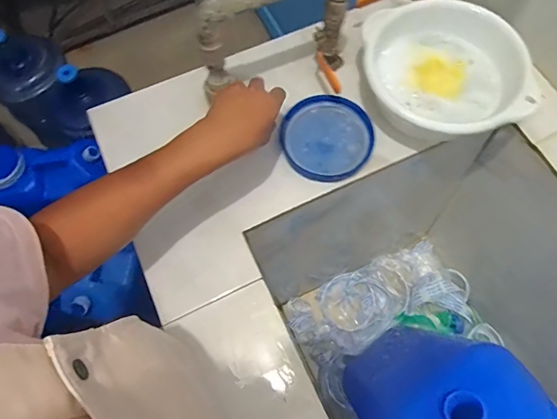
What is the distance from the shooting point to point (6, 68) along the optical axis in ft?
3.903

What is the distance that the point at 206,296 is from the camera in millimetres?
507

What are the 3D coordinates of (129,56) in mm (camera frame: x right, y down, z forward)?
(-650, -666, 1821)

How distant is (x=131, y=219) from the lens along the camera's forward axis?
0.404 metres

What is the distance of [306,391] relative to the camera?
0.462 meters

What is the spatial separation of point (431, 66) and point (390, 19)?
0.086 m

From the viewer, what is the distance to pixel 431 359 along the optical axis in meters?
0.478

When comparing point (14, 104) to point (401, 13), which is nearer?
point (401, 13)

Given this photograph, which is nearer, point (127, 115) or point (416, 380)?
point (416, 380)

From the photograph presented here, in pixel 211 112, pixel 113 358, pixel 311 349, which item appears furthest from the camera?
pixel 311 349

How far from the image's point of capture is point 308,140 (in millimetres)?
574

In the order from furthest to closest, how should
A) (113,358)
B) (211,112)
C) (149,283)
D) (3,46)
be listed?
1. (3,46)
2. (149,283)
3. (211,112)
4. (113,358)

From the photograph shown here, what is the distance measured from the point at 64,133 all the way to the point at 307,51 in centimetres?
105.1

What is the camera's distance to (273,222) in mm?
557

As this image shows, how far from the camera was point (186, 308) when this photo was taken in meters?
0.501

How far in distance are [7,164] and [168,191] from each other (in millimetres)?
900

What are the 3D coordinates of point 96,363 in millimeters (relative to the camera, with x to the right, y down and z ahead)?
(-109, 92, 250)

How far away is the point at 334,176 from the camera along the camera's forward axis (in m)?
0.544

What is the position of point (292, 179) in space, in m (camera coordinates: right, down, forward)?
(0.019, -0.040, 0.558)

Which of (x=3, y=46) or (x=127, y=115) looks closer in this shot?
(x=127, y=115)

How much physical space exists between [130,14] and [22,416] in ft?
6.046

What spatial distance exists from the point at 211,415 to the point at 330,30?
48.2 centimetres

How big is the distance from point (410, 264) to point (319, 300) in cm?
21.3
